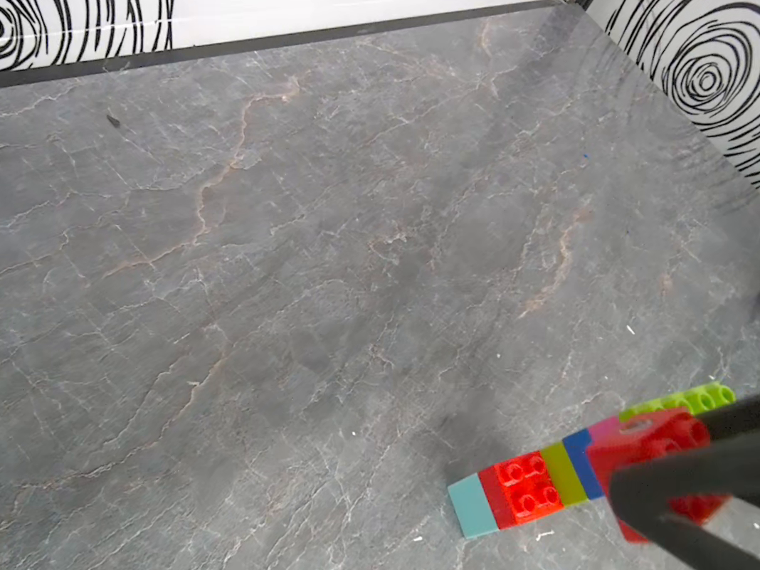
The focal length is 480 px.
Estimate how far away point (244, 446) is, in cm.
29.2
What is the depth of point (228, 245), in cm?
35.0
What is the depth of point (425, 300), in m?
0.376
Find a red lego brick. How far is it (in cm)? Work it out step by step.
Position in the image: (516, 484)
Edge pixels: (488, 503), (550, 478)
Span in the image = √((550 - 488)² + (503 - 478)²) = 67 px
Real span ≈ 3.6 cm
Distance from the camera = focal length × real span / span in the image = 480 × 3.6 / 67 = 25.8 cm
